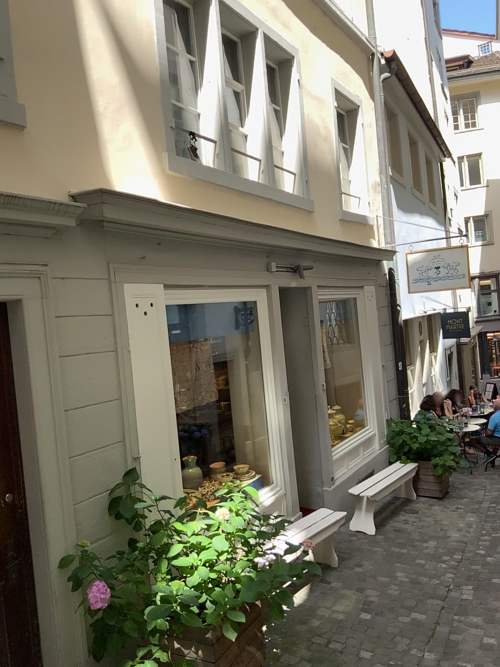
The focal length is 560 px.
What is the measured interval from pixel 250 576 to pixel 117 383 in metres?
1.43

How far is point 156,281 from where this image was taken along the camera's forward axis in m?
3.90

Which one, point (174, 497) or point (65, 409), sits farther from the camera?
point (174, 497)

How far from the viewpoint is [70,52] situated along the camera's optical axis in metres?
3.33

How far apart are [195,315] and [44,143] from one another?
180 centimetres

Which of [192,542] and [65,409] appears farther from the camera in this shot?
[65,409]

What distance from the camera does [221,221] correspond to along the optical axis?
13.9ft

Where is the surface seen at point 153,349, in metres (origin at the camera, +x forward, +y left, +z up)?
(3.78, 0.66, -0.12)

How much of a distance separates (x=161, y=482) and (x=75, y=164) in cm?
208

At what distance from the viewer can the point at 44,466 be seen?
3.01 meters

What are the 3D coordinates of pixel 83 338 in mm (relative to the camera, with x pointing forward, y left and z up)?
(3303, 997, -43)

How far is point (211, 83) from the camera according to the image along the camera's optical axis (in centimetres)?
469

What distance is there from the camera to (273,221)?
16.3 feet

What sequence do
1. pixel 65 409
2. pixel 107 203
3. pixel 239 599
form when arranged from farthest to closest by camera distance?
pixel 107 203
pixel 65 409
pixel 239 599

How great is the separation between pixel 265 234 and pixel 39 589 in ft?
10.2

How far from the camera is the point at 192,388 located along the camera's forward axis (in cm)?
498

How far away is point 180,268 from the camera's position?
415cm

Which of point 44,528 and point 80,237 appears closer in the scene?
point 44,528

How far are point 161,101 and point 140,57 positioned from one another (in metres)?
0.32

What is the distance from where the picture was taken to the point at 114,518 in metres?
3.39

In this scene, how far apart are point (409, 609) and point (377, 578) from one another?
557 millimetres

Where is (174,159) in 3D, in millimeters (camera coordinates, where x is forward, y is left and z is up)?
(4258, 587, 1323)

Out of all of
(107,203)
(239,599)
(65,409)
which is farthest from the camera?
(107,203)
